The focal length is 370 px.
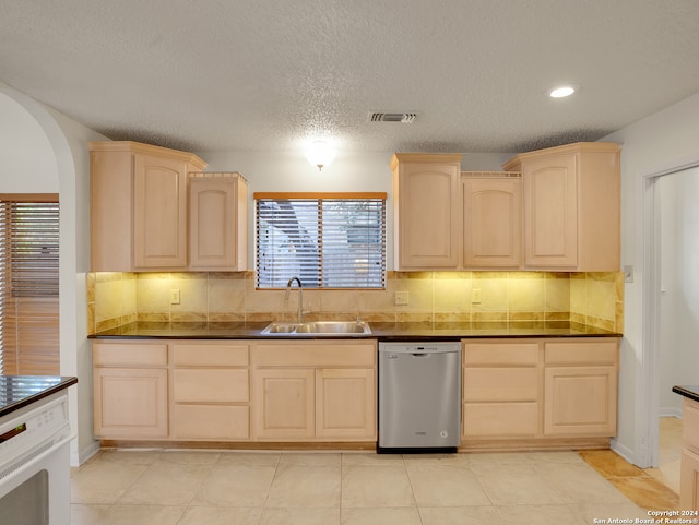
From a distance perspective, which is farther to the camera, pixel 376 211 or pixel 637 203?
pixel 376 211

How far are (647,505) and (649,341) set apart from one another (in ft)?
3.35

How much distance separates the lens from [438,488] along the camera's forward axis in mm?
2312

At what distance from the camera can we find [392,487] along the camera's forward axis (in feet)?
7.62

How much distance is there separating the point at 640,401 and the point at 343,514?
85.9 inches

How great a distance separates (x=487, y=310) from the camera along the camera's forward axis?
3.33m

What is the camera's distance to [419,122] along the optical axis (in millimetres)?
2600

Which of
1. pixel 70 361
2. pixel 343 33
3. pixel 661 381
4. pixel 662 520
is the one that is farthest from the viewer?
pixel 661 381

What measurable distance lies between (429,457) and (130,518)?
1.91 meters

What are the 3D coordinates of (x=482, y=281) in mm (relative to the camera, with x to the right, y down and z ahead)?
(1207, 169, 3332)

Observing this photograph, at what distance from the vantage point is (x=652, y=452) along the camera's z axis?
2.54 metres

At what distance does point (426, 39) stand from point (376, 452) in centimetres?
266

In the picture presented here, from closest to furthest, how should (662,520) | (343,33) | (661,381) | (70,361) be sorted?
(343,33) < (662,520) < (70,361) < (661,381)

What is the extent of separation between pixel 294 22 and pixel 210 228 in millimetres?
1843

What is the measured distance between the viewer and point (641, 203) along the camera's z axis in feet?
8.38

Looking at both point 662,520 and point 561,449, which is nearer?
point 662,520

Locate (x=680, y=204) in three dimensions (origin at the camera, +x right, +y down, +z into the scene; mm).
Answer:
(2908, -508, 3215)

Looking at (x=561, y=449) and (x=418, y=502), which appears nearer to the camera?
(x=418, y=502)

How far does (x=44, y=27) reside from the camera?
157cm

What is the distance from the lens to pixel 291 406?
270 cm

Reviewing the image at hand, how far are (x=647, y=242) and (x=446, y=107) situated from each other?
66.1 inches

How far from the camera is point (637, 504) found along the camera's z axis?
215cm

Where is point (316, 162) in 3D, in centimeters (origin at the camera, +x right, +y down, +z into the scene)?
(-28, -83, 304)
